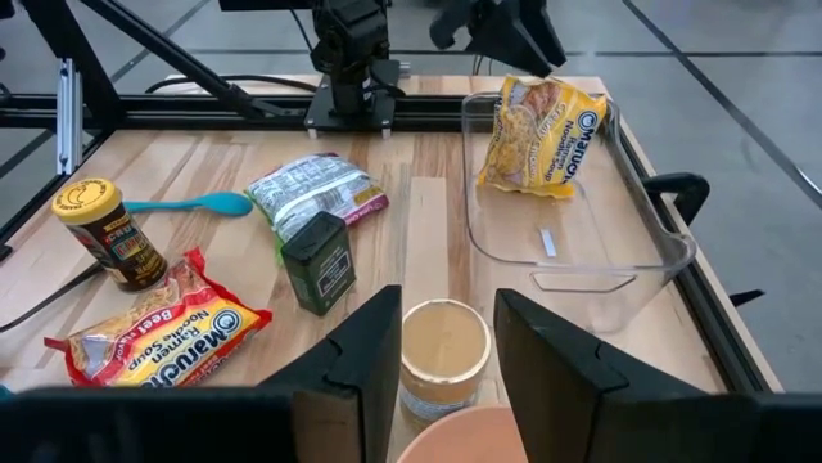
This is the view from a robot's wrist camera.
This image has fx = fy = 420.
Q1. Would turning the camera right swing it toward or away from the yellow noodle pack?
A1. Toward

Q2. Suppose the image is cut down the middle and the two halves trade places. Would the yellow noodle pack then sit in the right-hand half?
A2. No

